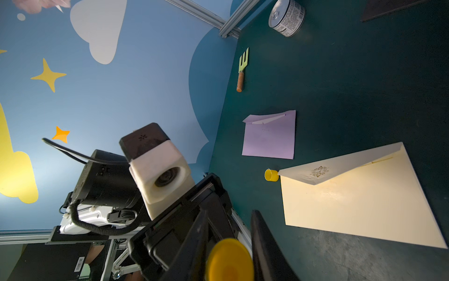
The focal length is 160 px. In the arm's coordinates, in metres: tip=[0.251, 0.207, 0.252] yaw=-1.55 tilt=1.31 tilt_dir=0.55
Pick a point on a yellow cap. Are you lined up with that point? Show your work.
Yellow cap: pixel (229, 261)
Spot straight below the gripper: (403, 227)
Gap right in the image ≈ 0.014 m (measured in the arm's xy plane; from this camera angle, the point appears left of the landing spot)
Gap up in the image ≈ -0.015 m
Image right, in the arm's axes = (cos(yaw), sin(yaw)) = (cos(-1.55), sin(-1.55)) = (0.021, -1.000)
Image up, in the arm's axes = (-sin(yaw), cos(yaw)) = (1.000, 0.021)
Move = gap right × image right + gap up × image up = 0.014 × (0.021, -1.000) + (-0.015) × (1.000, 0.021) = (-0.015, -0.014) m
Goal = tip + move = (0.251, 0.207) + (-0.015, -0.014) = (0.236, 0.193) m
Length of the move = √((-0.015)² + (-0.014)²) = 0.021 m
Lined up (within 0.02 m)? 0.021 ≥ 0.02, so no
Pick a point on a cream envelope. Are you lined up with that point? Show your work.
Cream envelope: pixel (357, 193)
Spot straight below the gripper: (403, 227)
Gap right in the image ≈ -0.034 m
Gap up in the image ≈ 0.042 m
Image right, in the arm's axes = (cos(yaw), sin(yaw)) = (cos(-1.55), sin(-1.55)) = (0.021, -1.000)
Image up, in the arm's axes = (-sin(yaw), cos(yaw)) = (1.000, 0.021)
Move = gap right × image right + gap up × image up = -0.034 × (0.021, -1.000) + 0.042 × (1.000, 0.021) = (0.041, 0.035) m
Goal = tip + move = (0.251, 0.207) + (0.041, 0.035) = (0.292, 0.242) m
Length of the move = √(0.041² + 0.035²) = 0.054 m
Lined up (within 0.02 m)? 0.054 ≥ 0.02, so no
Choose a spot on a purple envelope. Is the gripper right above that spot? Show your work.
Purple envelope: pixel (269, 141)
Spot straight below the gripper: (403, 227)
Gap right in the image ≈ -0.197 m
Gap up in the image ≈ 0.196 m
Image right, in the arm's axes = (cos(yaw), sin(yaw)) = (cos(-1.55), sin(-1.55)) = (0.021, -1.000)
Image up, in the arm's axes = (-sin(yaw), cos(yaw)) = (1.000, 0.021)
Move = gap right × image right + gap up × image up = -0.197 × (0.021, -1.000) + 0.196 × (1.000, 0.021) = (0.192, 0.201) m
Goal = tip + move = (0.251, 0.207) + (0.192, 0.201) = (0.443, 0.408) m
Length of the move = √(0.192² + 0.201²) = 0.278 m
Lined up (within 0.02 m)? 0.278 ≥ 0.02, so no
